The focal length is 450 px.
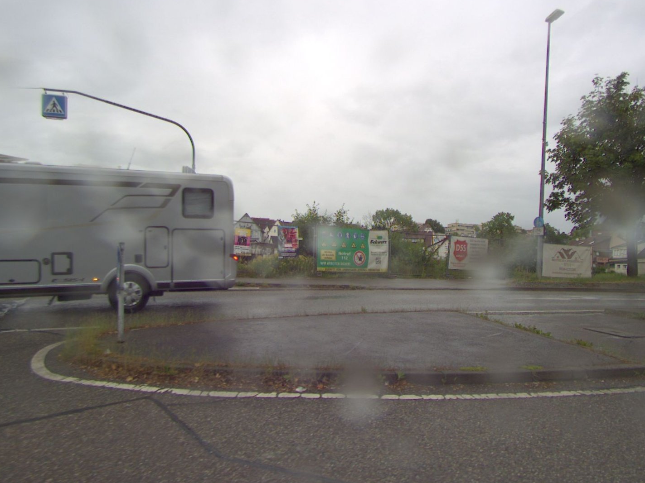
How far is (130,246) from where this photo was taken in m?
8.28

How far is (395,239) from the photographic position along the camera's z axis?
24374 millimetres

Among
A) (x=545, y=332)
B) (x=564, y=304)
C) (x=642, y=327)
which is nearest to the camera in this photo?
(x=545, y=332)

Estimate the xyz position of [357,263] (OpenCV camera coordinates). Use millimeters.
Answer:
(1436, 871, 18458)

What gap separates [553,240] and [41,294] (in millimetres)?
24710

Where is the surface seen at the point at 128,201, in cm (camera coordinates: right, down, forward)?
(-362, -71, 822)

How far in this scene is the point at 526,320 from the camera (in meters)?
7.42

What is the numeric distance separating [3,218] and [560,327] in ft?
30.4

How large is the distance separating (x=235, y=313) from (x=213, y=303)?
1650mm

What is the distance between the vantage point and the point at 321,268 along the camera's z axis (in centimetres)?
1738

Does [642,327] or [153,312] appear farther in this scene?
[642,327]

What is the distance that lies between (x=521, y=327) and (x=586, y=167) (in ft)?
43.7

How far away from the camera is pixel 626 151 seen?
17.5 metres

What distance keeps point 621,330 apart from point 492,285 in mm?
7406

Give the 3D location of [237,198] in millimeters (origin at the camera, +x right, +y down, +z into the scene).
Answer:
(-1738, -835, 9016)

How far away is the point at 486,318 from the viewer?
760 cm

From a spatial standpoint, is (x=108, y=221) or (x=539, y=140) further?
(x=539, y=140)

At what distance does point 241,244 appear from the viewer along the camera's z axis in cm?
914

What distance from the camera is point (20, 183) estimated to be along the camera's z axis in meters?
7.51

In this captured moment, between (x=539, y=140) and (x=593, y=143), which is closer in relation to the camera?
(x=539, y=140)

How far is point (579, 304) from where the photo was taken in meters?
10.9

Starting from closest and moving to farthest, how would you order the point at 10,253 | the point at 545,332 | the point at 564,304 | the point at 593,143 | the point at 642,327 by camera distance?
the point at 545,332
the point at 10,253
the point at 642,327
the point at 564,304
the point at 593,143

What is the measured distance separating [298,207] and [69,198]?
13327 mm
